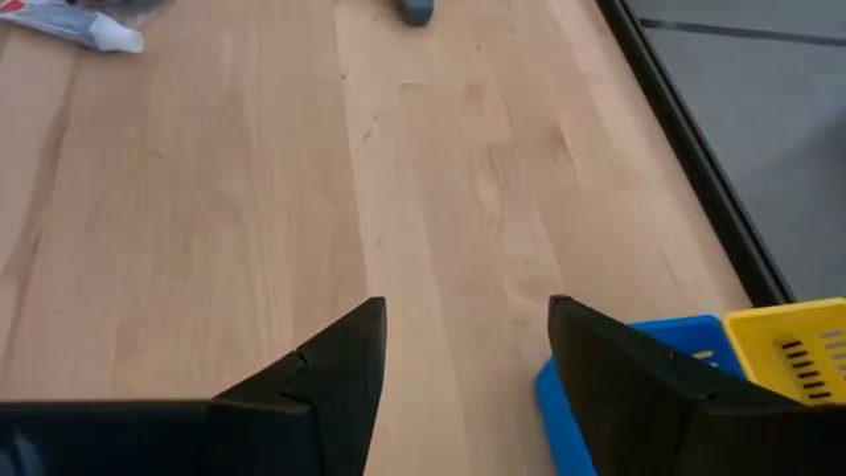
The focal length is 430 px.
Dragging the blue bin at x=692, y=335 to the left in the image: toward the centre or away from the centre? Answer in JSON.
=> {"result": "toward the centre"}
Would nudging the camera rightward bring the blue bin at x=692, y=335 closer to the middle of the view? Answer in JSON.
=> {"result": "yes"}
